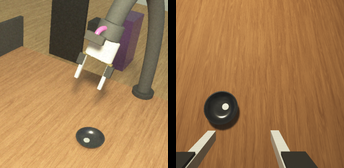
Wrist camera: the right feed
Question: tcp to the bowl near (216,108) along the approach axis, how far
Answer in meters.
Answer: 0.165 meters

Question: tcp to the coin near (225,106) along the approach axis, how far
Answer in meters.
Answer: 0.168 meters

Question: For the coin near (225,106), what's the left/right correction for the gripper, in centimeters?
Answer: Left: 6.9 centimeters

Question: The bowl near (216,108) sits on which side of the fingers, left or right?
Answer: Left

